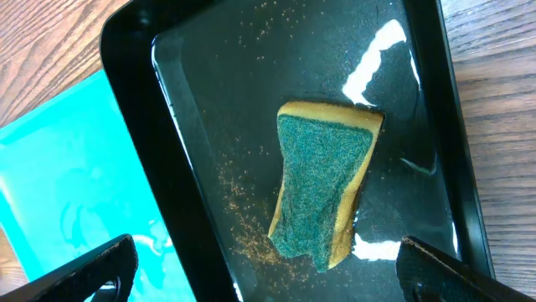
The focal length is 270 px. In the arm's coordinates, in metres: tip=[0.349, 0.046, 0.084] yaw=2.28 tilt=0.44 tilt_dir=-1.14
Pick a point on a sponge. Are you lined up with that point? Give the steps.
Sponge: pixel (328, 132)
Where the gripper would land: (312, 183)
Error right in the picture ≈ 0.006 m
Error up in the picture ≈ 0.029 m
Picture right, in the arm's axes = (cos(yaw), sin(yaw)) = (cos(2.28), sin(2.28)) = (-0.651, 0.759)
Picture up, in the arm's axes = (-sin(yaw), cos(yaw)) = (-0.759, -0.651)
Move = error right * picture right + error up * picture up = 0.006 * (-0.651, 0.759) + 0.029 * (-0.759, -0.651) = (-0.026, -0.014) m
Target = tip + move = (0.349, 0.046) + (-0.026, -0.014) = (0.323, 0.032) m
Length of the move = sqrt((-0.026)^2 + (-0.014)^2) = 0.030 m
Lined up (within 0.02 m)? 0.030 >= 0.02, so no
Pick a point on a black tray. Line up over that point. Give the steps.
Black tray: pixel (179, 62)
Where the gripper would land: (312, 183)
Error right in the picture ≈ -0.111 m
Error up in the picture ≈ 0.062 m
Picture right, in the arm's axes = (cos(yaw), sin(yaw)) = (cos(2.28), sin(2.28)) = (-0.651, 0.759)
Picture up, in the arm's axes = (-sin(yaw), cos(yaw)) = (-0.759, -0.651)
Move = error right * picture right + error up * picture up = -0.111 * (-0.651, 0.759) + 0.062 * (-0.759, -0.651) = (0.025, -0.125) m
Target = tip + move = (0.349, 0.046) + (0.025, -0.125) = (0.374, -0.079) m
Length of the move = sqrt(0.025^2 + (-0.125)^2) = 0.127 m
Already lined up (within 0.02 m)? 0.127 >= 0.02, so no
